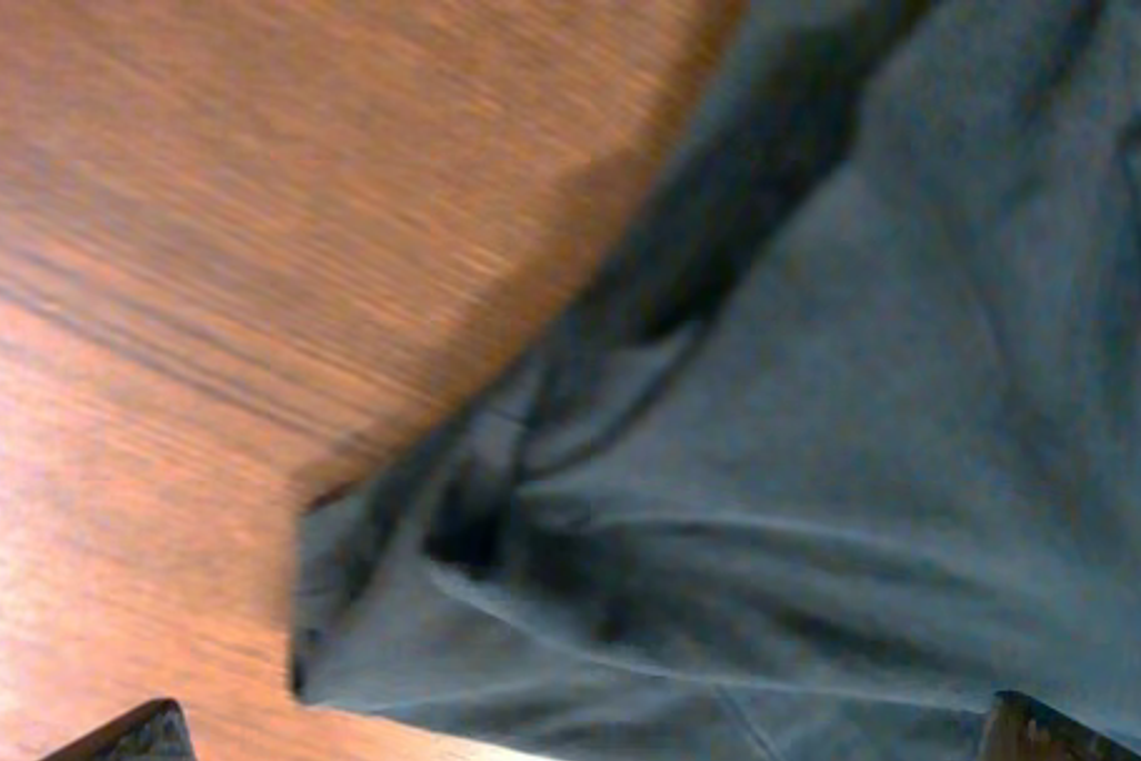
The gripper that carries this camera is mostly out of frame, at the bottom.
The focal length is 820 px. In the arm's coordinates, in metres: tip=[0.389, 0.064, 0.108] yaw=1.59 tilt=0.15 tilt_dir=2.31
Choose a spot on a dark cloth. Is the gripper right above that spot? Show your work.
Dark cloth: at (927, 449)
Going straight down, the gripper lands at: (540, 437)
Gap right in the picture: about 0.097 m
Gap up in the picture: about -0.005 m
Picture right, in the arm's axes = (cos(yaw), sin(yaw)) = (cos(1.59), sin(1.59)) = (-0.019, 1.000)
Picture up, in the arm's axes = (-sin(yaw), cos(yaw)) = (-1.000, -0.019)
Move = gap right * picture right + gap up * picture up = 0.097 * (-0.019, 1.000) + (-0.005) * (-1.000, -0.019) = (0.003, 0.097) m
Target = tip + move = (0.389, 0.064) + (0.003, 0.097) = (0.392, 0.161) m
Length of the move = sqrt(0.003^2 + 0.097^2) = 0.097 m
Lined up (within 0.02 m)? 0.097 >= 0.02, so no
